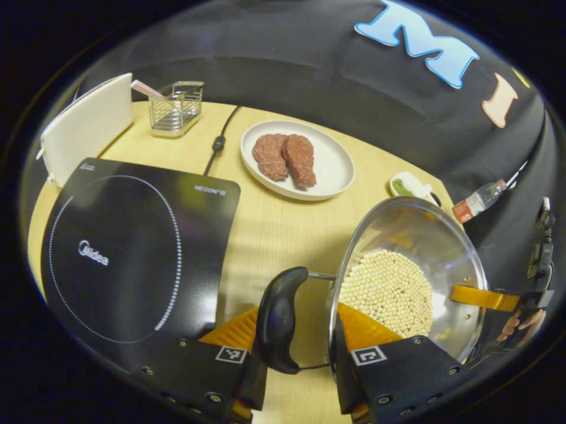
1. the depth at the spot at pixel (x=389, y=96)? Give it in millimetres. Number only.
380
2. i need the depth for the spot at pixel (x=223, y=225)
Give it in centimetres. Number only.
18.0
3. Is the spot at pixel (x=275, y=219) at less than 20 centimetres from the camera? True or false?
False
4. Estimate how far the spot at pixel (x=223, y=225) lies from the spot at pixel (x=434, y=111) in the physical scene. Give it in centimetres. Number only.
69.5
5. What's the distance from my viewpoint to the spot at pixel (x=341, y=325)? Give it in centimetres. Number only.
9.5
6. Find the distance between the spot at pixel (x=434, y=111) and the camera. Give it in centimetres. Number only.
37.2
